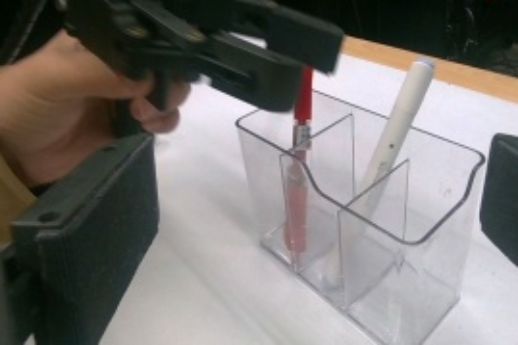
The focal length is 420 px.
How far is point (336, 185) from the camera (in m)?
0.27
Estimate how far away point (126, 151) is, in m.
0.09
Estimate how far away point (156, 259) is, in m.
0.30
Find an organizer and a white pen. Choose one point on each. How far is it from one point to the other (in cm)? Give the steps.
Organizer: pixel (378, 255), depth: about 19.4 cm
White pen: pixel (420, 70), depth: about 21.0 cm
Offset in the image plane: about 9.2 cm
Depth offset = 21.0 - 19.4 = 1.6 cm
Distance = sqrt(offset in the image plane^2 + depth offset^2) = sqrt(9.2^2 + 1.6^2) = 9.3 cm
